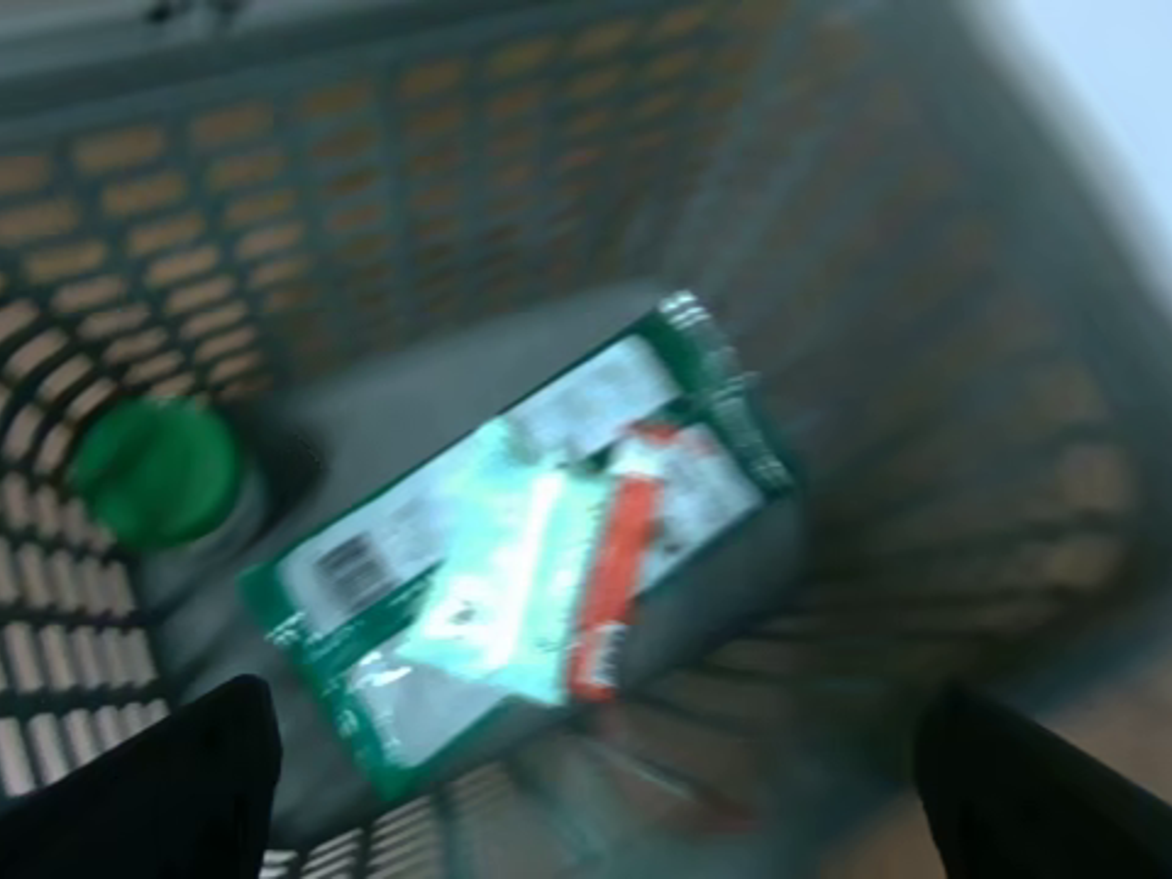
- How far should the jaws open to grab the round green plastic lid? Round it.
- About 7 centimeters.
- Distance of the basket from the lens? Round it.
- About 30 centimeters.
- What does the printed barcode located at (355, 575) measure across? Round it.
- About 3 centimeters.
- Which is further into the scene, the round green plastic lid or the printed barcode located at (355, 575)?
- The printed barcode.
